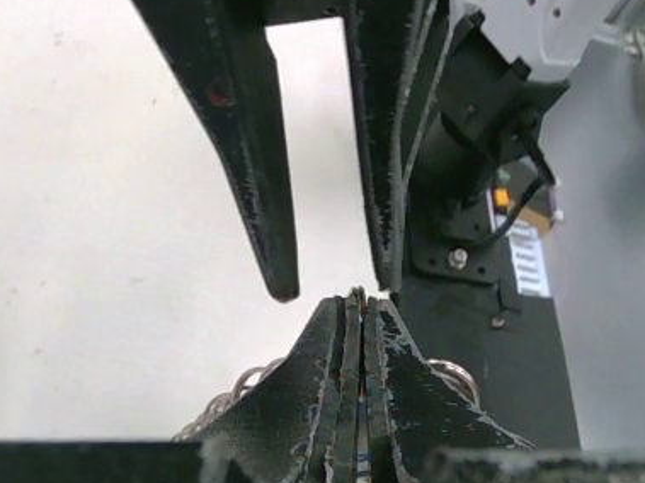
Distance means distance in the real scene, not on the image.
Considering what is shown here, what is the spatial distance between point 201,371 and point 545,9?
303 mm

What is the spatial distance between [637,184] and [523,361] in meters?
0.252

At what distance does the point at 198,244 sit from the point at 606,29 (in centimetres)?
54.5

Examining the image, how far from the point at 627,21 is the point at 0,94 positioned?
63.9 cm

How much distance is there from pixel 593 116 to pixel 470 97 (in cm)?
26.3

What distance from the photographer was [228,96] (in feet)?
0.517

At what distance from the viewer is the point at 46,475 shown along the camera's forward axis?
0.034 m

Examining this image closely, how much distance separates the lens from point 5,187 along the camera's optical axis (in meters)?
0.480

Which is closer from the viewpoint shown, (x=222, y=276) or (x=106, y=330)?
(x=106, y=330)

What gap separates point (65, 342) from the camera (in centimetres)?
43.5

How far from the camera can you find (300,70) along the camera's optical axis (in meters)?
0.617

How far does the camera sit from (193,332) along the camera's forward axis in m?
0.459

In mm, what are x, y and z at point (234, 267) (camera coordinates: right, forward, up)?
(-57, 492, -17)

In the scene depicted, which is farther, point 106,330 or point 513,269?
point 513,269

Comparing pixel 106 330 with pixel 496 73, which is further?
pixel 496 73

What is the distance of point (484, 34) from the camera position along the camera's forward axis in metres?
0.479

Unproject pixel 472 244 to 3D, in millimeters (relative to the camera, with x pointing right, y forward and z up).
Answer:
(113, 553, -2)

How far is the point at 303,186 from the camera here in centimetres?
54.8

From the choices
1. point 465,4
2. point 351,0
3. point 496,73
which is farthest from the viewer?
point 465,4

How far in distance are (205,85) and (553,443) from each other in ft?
1.338

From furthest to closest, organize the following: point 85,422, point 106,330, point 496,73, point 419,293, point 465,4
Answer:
point 465,4, point 419,293, point 496,73, point 106,330, point 85,422

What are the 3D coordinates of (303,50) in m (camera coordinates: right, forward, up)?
(-0.015, 0.631, 0.164)

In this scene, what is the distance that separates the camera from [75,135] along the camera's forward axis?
0.516m
